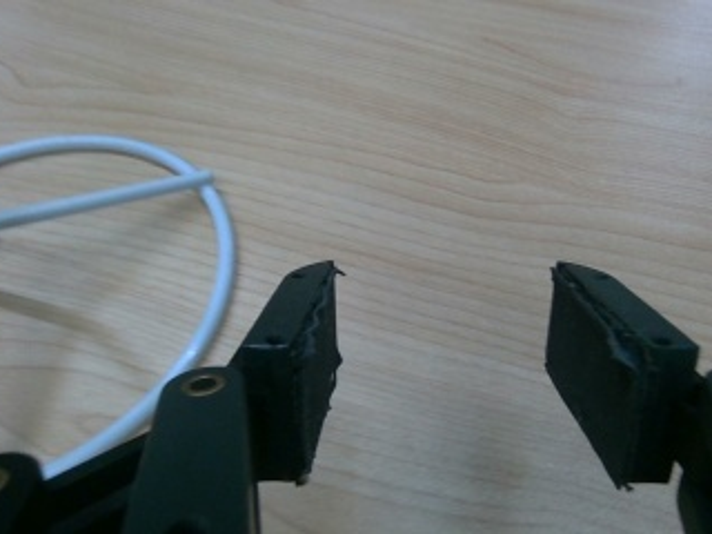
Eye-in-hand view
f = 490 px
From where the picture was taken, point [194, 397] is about 7 centimetres away.
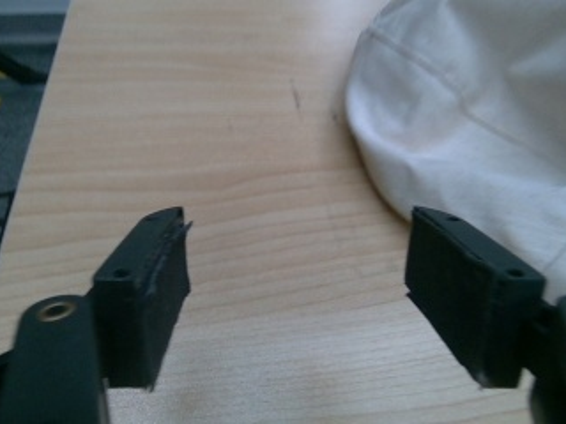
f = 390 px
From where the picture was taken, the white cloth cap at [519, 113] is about 20 centimetres away.
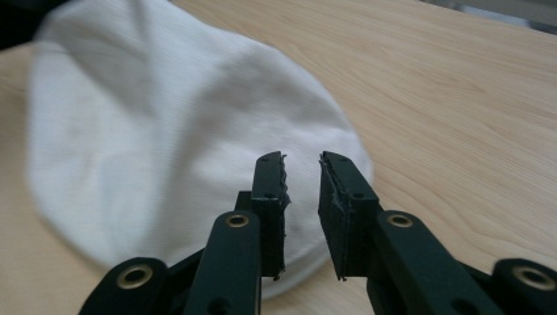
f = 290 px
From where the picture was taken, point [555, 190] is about 19 centimetres away.
